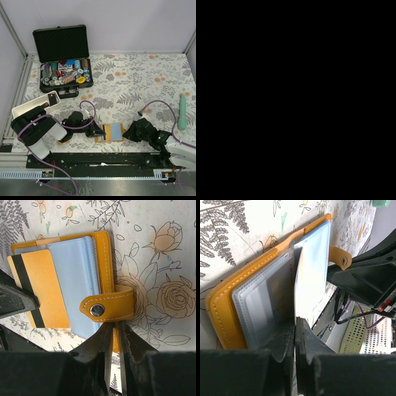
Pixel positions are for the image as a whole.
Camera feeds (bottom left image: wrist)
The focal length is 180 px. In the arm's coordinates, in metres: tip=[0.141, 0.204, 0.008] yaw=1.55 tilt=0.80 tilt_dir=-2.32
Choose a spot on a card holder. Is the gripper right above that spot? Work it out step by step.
Card holder: pixel (107, 261)
Where the gripper would land: (119, 319)
Error right in the picture ≈ -0.007 m
Error up in the picture ≈ 0.050 m
Picture right, in the arm's axes = (cos(yaw), sin(yaw)) = (cos(1.55), sin(1.55)) = (0.021, 1.000)
Picture up, in the arm's axes = (-sin(yaw), cos(yaw)) = (-1.000, 0.021)
Move = error right × picture right + error up × picture up = -0.007 × (0.021, 1.000) + 0.050 × (-1.000, 0.021) = (-0.050, -0.006) m
New position = tip + move = (0.141, 0.204) + (-0.050, -0.006) = (0.091, 0.198) m
Distance to move = √((-0.050)² + (-0.006)²) = 0.050 m
Lined up (within 0.02 m)? 0.050 ≥ 0.02, so no
